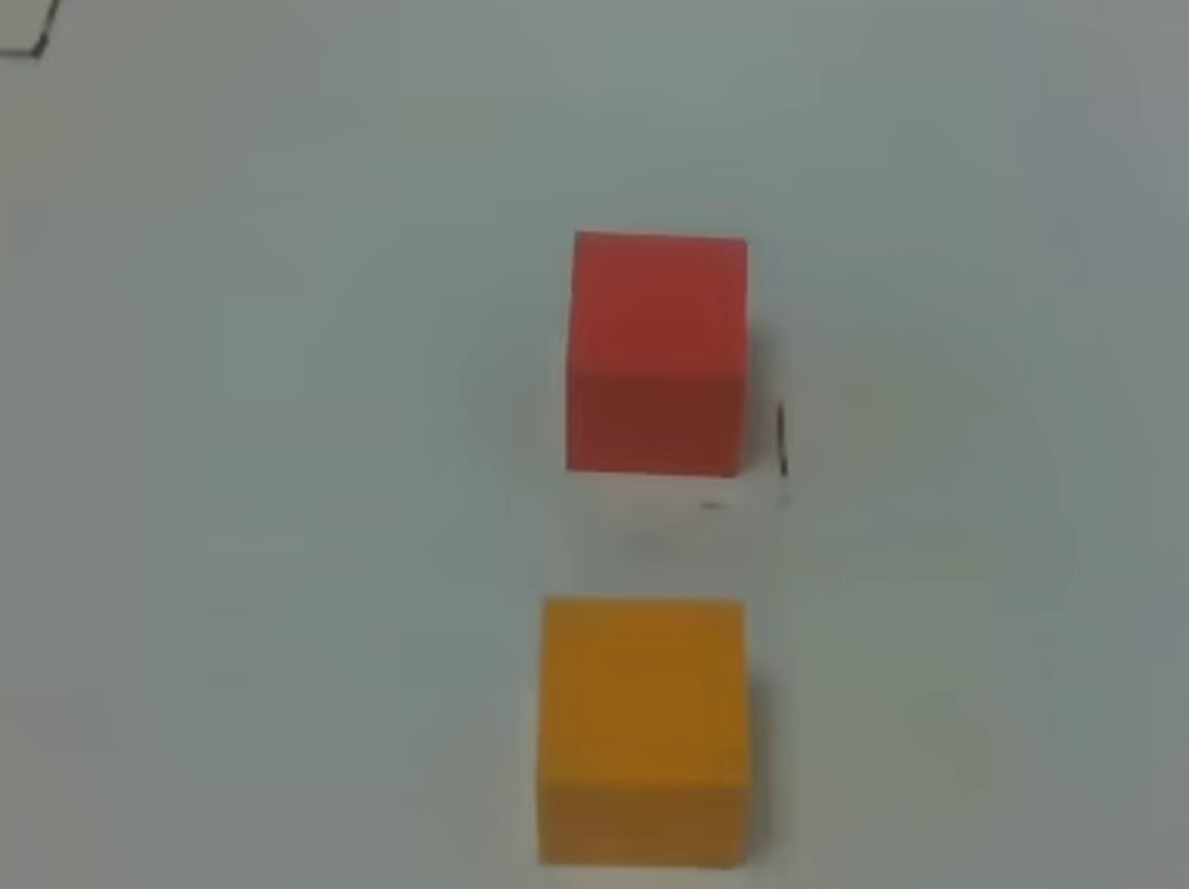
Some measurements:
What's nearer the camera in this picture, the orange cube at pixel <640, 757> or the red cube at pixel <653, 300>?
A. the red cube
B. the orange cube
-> B
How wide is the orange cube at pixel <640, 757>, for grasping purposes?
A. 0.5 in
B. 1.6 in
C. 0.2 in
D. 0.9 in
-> B
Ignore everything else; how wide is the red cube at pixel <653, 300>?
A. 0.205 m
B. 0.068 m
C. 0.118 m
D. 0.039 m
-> D
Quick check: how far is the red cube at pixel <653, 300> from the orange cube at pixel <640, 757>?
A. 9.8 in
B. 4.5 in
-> B
